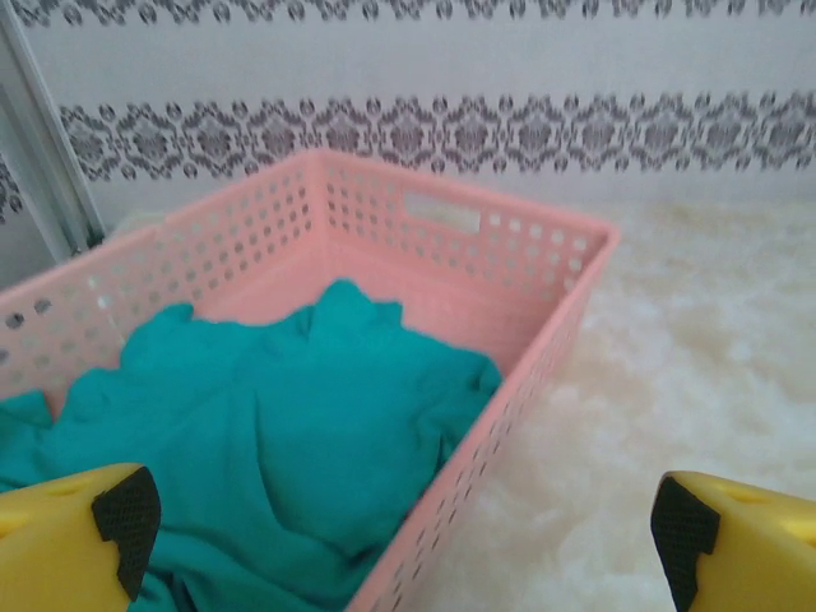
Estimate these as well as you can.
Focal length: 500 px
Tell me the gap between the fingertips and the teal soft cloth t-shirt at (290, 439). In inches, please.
About 6.7 inches.
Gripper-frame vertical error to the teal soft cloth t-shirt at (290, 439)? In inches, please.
Down: 3.8 inches.
